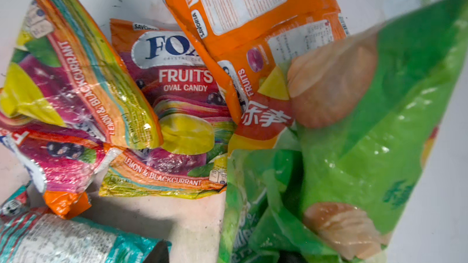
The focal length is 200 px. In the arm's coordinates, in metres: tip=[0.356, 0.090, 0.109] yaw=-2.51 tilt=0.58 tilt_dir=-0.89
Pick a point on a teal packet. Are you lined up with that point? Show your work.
Teal packet: at (40, 258)
Going straight down, the gripper lands at: (220, 205)
Gap right in the image ≈ -0.132 m
Gap up in the image ≈ -0.028 m
Image right, in the arm's axes = (cos(yaw), sin(yaw)) = (cos(-2.51), sin(-2.51)) = (-0.807, -0.590)
Image up, in the arm's axes = (-sin(yaw), cos(yaw)) = (0.590, -0.807)
Move = gap right × image right + gap up × image up = -0.132 × (-0.807, -0.590) + (-0.028) × (0.590, -0.807) = (0.090, 0.100) m
Target = tip + move = (0.356, 0.090) + (0.090, 0.100) = (0.446, 0.190) m
Distance to move = √(0.090² + 0.100²) = 0.135 m
Lined up (within 0.02 m)? 0.135 ≥ 0.02, so no
